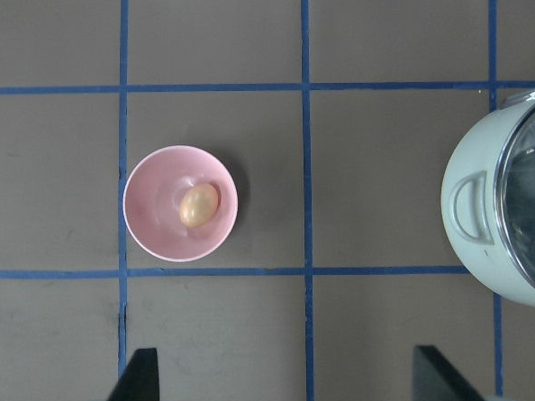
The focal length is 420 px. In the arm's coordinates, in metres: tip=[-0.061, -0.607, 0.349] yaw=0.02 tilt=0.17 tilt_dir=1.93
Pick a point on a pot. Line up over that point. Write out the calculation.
Pot: pixel (488, 185)
Spot straight below the gripper: (277, 270)
Offset right in the image ≈ 0.203 m
Offset up in the image ≈ 0.090 m
Image right, in the arm's axes = (cos(yaw), sin(yaw)) = (cos(0.02), sin(0.02)) = (1.000, 0.020)
Image up, in the arm's axes = (-sin(yaw), cos(yaw)) = (-0.020, 1.000)
Move = offset right × image right + offset up × image up = 0.203 × (1.000, 0.020) + 0.090 × (-0.020, 1.000) = (0.201, 0.094) m
New position = tip + move = (-0.061, -0.607) + (0.201, 0.094) = (0.140, -0.513) m
Length of the move = √(0.201² + 0.094²) = 0.222 m
Lined up before moving (within 0.02 m)? 0.222 ≥ 0.02, so no
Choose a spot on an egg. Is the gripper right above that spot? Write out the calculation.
Egg: pixel (198, 205)
Spot straight below the gripper: (277, 270)
Offset right in the image ≈ -0.089 m
Offset up in the image ≈ 0.077 m
Image right, in the arm's axes = (cos(yaw), sin(yaw)) = (cos(0.02), sin(0.02)) = (1.000, 0.020)
Image up, in the arm's axes = (-sin(yaw), cos(yaw)) = (-0.020, 1.000)
Move = offset right × image right + offset up × image up = -0.089 × (1.000, 0.020) + 0.077 × (-0.020, 1.000) = (-0.091, 0.075) m
New position = tip + move = (-0.061, -0.607) + (-0.091, 0.075) = (-0.152, -0.532) m
Length of the move = √((-0.091)² + 0.075²) = 0.118 m
Lined up (within 0.02 m)? 0.118 ≥ 0.02, so no
